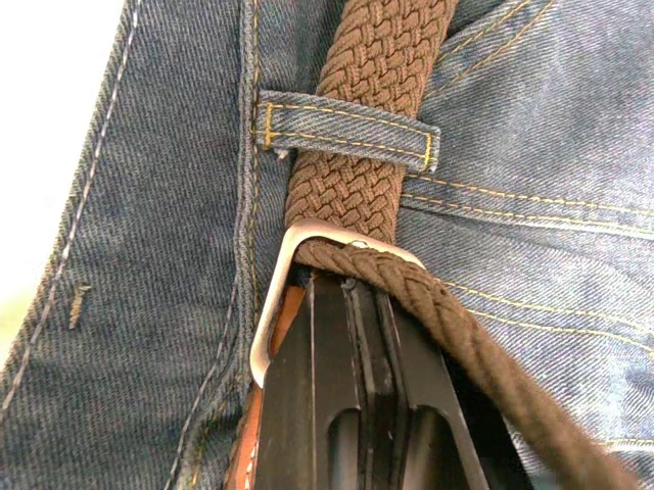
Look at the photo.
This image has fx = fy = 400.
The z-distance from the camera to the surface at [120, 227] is 9 cm.
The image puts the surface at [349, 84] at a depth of 10 cm.
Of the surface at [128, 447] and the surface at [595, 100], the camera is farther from the surface at [595, 100].
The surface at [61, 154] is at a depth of 9 cm.
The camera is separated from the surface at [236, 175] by 9 cm.
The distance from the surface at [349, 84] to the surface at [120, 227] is 6 cm.
